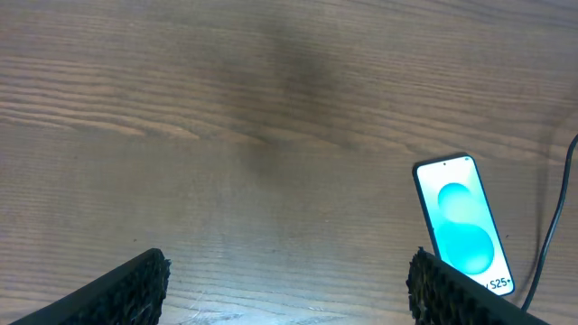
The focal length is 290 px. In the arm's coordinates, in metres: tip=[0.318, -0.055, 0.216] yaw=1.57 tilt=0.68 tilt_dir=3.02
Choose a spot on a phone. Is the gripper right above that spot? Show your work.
Phone: pixel (466, 242)
Where the gripper would land: (268, 240)
Gap right in the picture ≈ 0.217 m
Gap up in the picture ≈ -0.001 m
Picture right, in the arm's axes = (cos(yaw), sin(yaw)) = (cos(1.57), sin(1.57)) = (0.001, 1.000)
Picture up, in the arm's axes = (-sin(yaw), cos(yaw)) = (-1.000, 0.001)
Move = gap right * picture right + gap up * picture up = 0.217 * (0.001, 1.000) + (-0.001) * (-1.000, 0.001) = (0.001, 0.217) m
Target = tip + move = (0.318, -0.055) + (0.001, 0.217) = (0.319, 0.162) m
Distance to move = sqrt(0.001^2 + 0.217^2) = 0.217 m
Lined up (within 0.02 m)? 0.217 >= 0.02, so no
